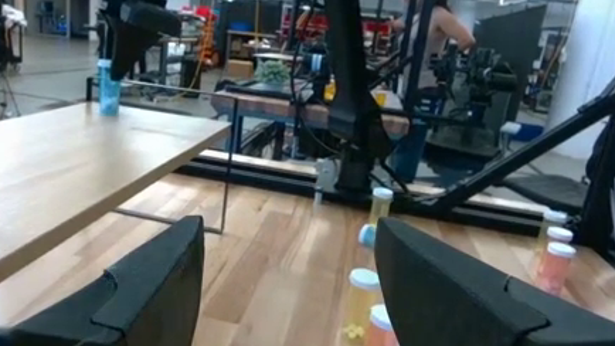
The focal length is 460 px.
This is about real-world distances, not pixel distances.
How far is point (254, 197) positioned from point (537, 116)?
14.313 feet

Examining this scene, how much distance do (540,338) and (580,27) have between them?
4864 mm

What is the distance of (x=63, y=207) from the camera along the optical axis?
259mm

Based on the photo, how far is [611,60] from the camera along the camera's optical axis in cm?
400.0

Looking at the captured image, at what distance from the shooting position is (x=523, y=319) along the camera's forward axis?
0.218ft

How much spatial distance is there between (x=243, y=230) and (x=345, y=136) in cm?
23.5

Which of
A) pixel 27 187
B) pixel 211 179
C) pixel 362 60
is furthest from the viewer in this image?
pixel 211 179

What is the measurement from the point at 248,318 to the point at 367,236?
0.240m

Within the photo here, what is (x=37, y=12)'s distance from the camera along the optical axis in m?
3.999

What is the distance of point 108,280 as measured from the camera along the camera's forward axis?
7.0 cm

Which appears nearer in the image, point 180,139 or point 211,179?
point 180,139

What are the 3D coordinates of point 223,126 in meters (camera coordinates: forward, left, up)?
(0.530, 0.100, 0.054)

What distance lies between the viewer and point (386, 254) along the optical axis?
0.337 feet

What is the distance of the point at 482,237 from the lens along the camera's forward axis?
71.2cm

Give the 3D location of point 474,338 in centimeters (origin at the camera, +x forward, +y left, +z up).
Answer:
(7.3, -2.5, -2.5)

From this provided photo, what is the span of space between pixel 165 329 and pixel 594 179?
2.575ft

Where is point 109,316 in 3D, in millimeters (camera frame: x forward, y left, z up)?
(59, 26, -19)

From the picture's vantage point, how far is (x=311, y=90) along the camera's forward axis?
1851mm

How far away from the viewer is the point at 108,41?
1.556 ft

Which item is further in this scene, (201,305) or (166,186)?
(166,186)

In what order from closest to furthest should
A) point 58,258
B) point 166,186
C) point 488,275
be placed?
point 488,275 < point 58,258 < point 166,186

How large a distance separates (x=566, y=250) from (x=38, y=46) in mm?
4593

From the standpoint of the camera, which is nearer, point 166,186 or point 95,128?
point 95,128
